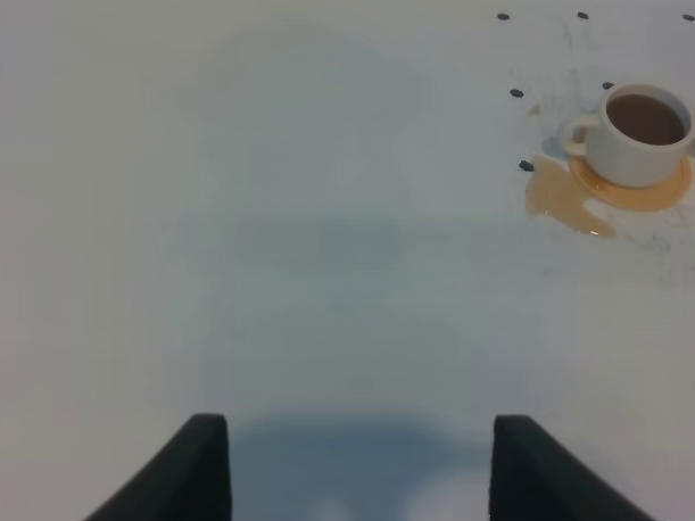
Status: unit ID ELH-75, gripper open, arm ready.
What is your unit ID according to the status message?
ELH-75

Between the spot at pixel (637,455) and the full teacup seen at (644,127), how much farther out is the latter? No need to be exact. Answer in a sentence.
Measured from the camera, the full teacup seen at (644,127) sits behind the spot at pixel (637,455) by 83 millimetres.

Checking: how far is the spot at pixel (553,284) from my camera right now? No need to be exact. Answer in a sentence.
The depth of the spot at pixel (553,284) is 354 millimetres.

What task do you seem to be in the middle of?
Possibly cleaning up a spilled drink

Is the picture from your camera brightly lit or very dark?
Brightly lit

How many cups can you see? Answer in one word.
One

